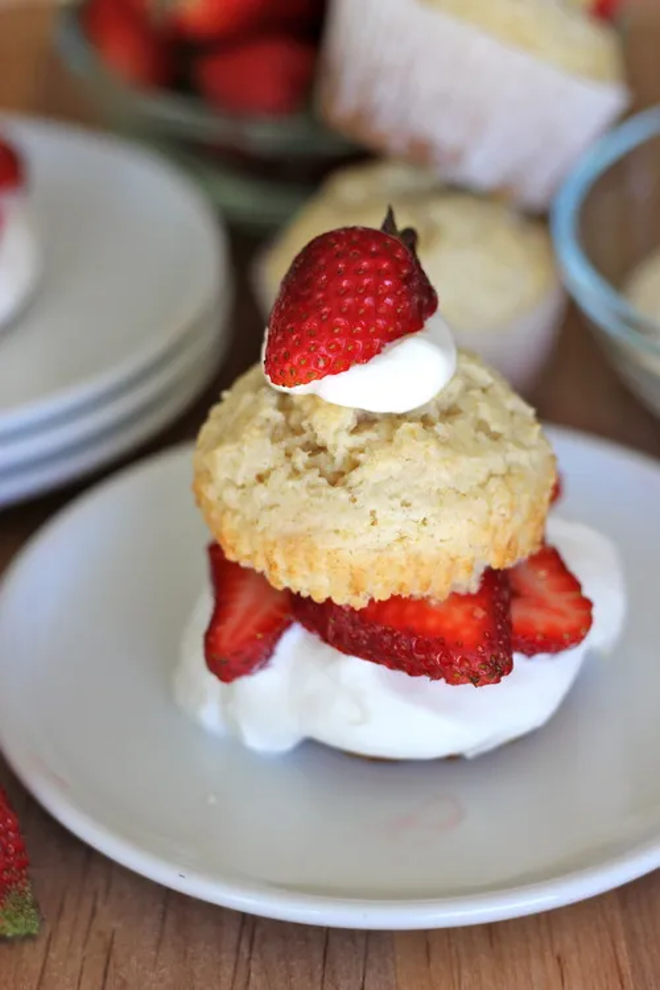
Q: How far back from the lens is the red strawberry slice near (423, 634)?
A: 15.4 in, roughly.
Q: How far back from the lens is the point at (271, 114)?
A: 24.0 in, roughly.
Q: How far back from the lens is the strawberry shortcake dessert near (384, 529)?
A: 15.0 in, roughly.
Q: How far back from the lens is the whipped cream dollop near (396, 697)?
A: 15.8 in, roughly.
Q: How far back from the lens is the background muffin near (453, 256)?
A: 20.9 in, roughly.
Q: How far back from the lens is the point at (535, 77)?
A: 21.3 in, roughly.
